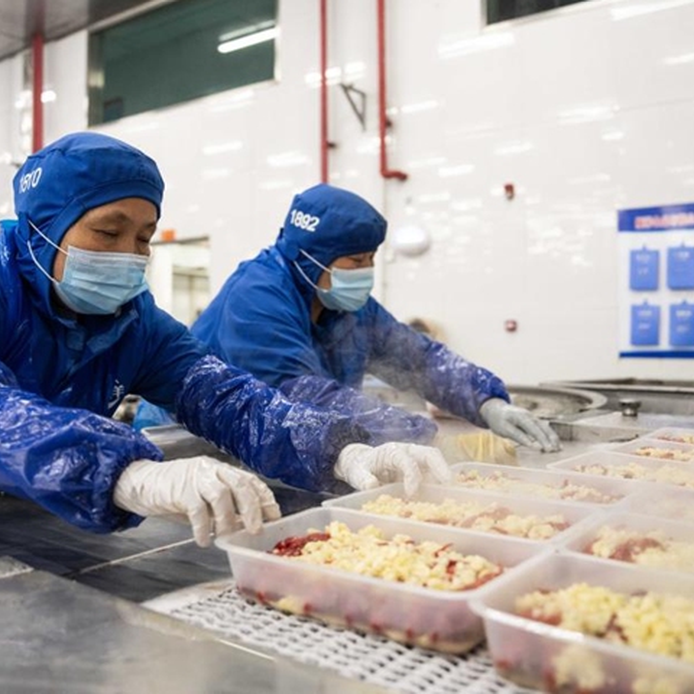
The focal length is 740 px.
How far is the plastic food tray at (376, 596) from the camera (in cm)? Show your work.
Edge pixels: (217, 541), (542, 547)
Real size ≈ 37.6 cm
Size in the image = sqrt((542 - 217)^2 + (547 - 541)^2) = 325 px
Depth = focal length * real size / size in the image = 740 * 37.6 / 325 = 85.6 cm
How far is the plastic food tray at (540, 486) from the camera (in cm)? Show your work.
Edge pixels: (455, 474), (625, 493)
Real size ≈ 34.9 cm
Size in the image = sqrt((625 - 455)^2 + (493 - 474)^2) = 171 px
Depth = focal length * real size / size in the image = 740 * 34.9 / 171 = 151.0 cm
